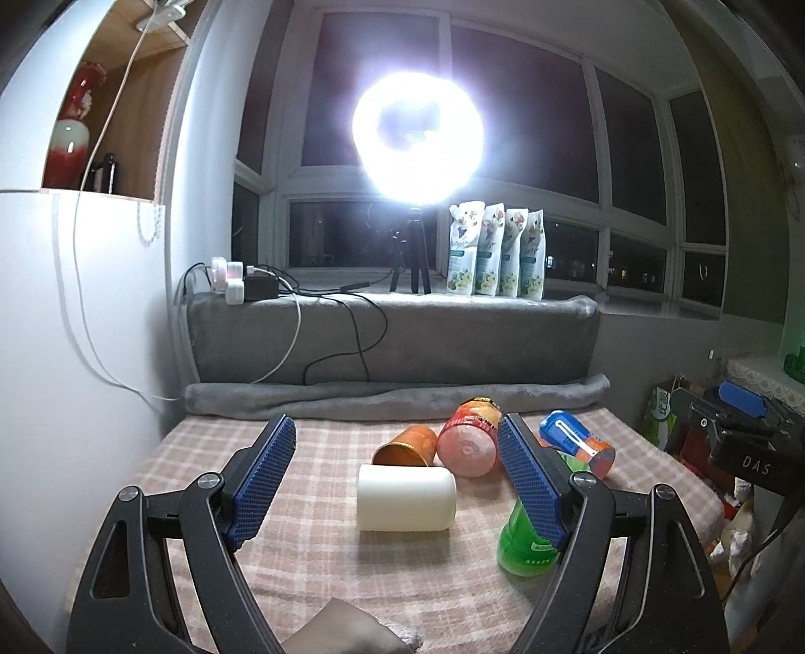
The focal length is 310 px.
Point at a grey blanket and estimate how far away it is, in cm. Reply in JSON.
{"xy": [333, 400], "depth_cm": 50.7}
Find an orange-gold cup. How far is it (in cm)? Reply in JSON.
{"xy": [415, 445], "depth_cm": 33.8}
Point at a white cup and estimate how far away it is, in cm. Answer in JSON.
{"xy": [398, 498], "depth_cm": 26.3}
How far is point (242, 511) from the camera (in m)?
0.068
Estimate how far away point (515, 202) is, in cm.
122.9
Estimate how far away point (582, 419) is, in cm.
49.7
